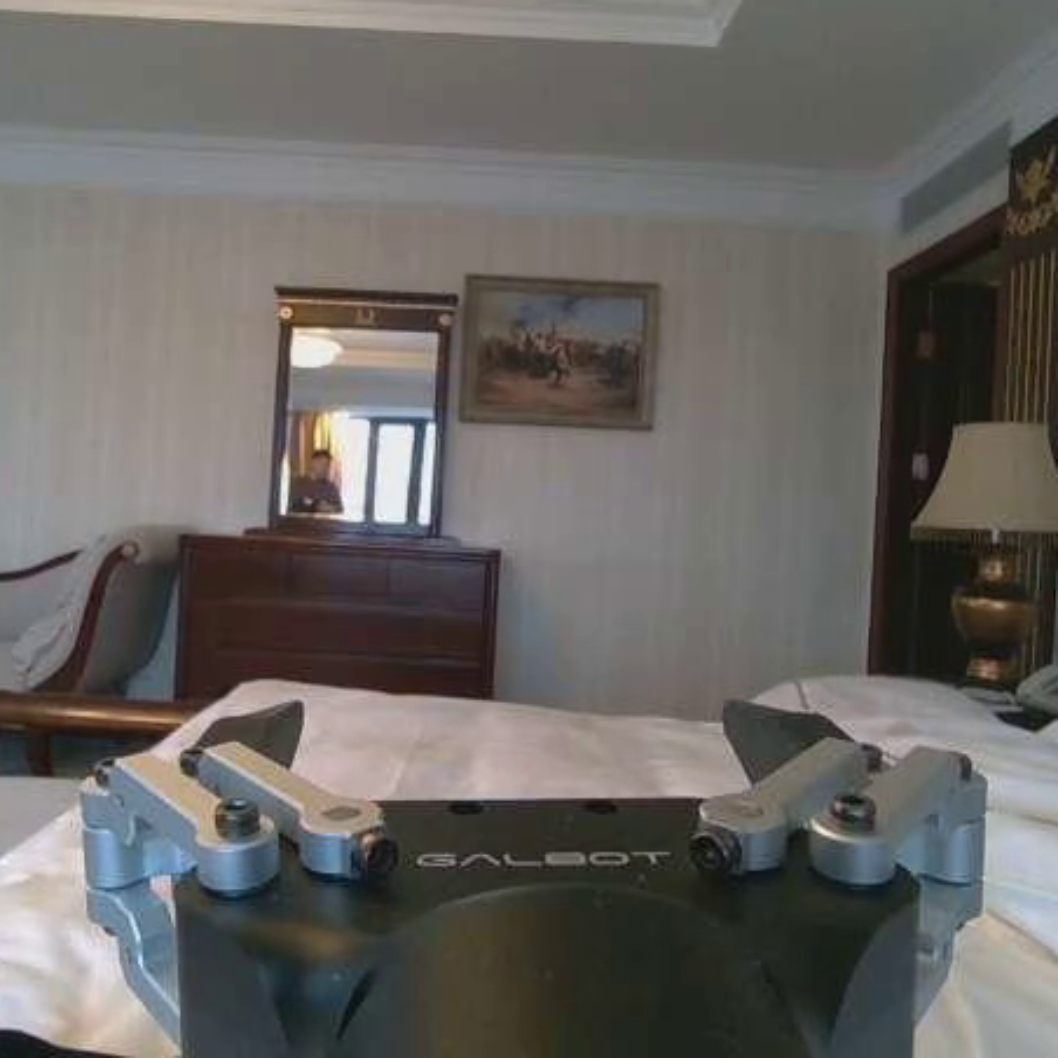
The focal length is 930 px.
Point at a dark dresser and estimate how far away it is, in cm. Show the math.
Position in the image: (385, 614)
Edges: (181, 617), (495, 617)
Size in pixels = 495 - 181 = 314 px
True size ≈ 108.0 cm
Distance from the camera = focal length · true size / size in pixels = 930 · 108.0 / 314 = 319.9 cm
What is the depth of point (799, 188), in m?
3.66
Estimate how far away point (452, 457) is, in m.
3.65
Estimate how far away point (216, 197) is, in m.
3.65
